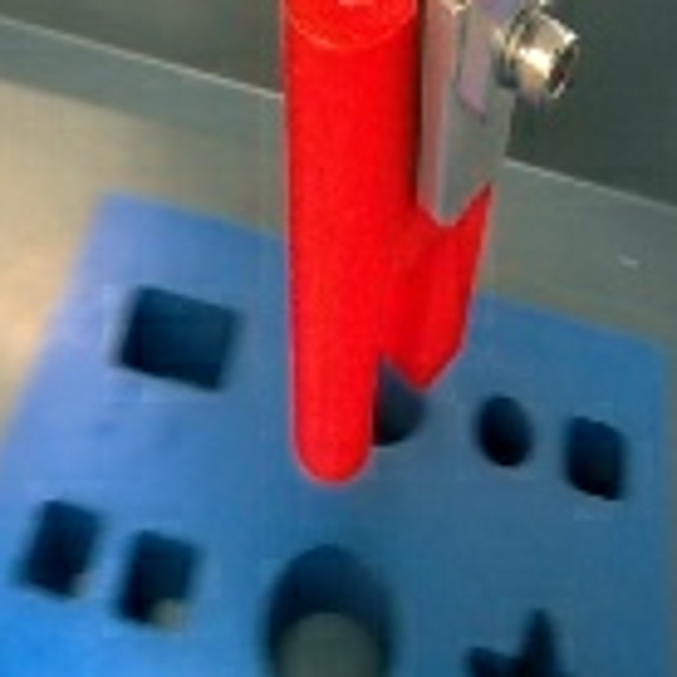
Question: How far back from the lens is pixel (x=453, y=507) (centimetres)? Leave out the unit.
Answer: 26.4

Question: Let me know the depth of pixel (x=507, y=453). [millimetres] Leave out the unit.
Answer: 295

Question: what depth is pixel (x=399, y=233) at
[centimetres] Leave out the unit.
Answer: 14.4

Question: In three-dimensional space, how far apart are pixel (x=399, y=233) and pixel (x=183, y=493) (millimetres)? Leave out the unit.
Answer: 144

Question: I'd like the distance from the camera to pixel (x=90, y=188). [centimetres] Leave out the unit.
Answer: 38.1

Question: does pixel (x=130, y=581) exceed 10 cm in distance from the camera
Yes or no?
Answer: Yes

